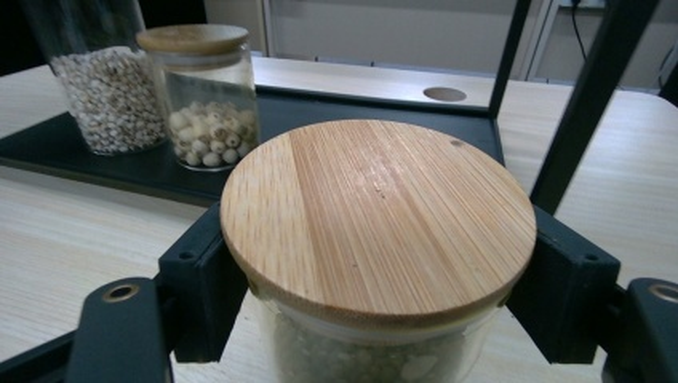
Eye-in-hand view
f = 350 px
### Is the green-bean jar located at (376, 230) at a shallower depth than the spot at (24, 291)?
yep

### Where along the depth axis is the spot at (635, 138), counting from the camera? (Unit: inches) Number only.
14

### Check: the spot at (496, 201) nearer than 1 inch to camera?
nope

